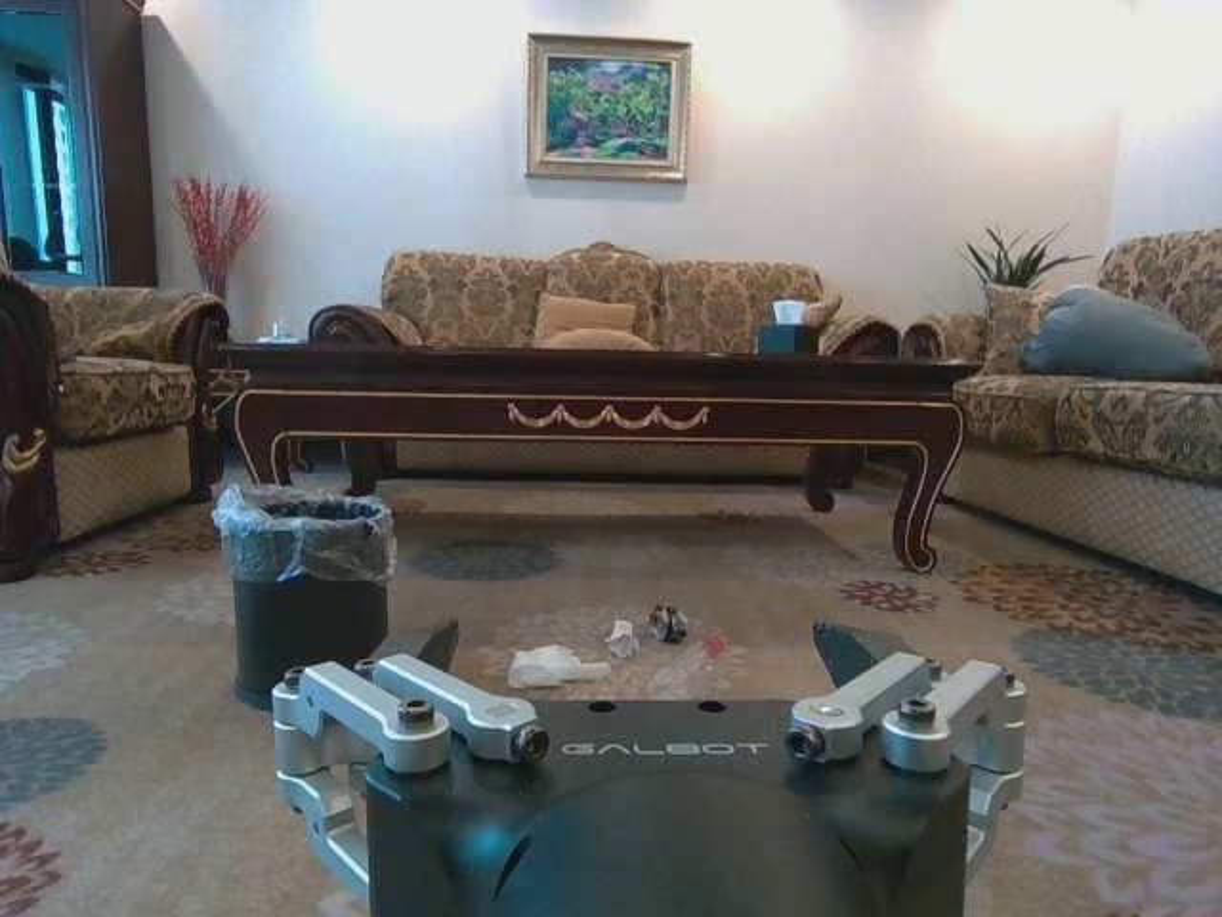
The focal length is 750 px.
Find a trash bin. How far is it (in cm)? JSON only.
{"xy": [308, 553], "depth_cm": 100.8}
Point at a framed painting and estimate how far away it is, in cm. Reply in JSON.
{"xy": [604, 96], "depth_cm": 363.7}
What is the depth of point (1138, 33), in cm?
367.3
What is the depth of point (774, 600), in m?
1.576
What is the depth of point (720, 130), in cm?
369.0
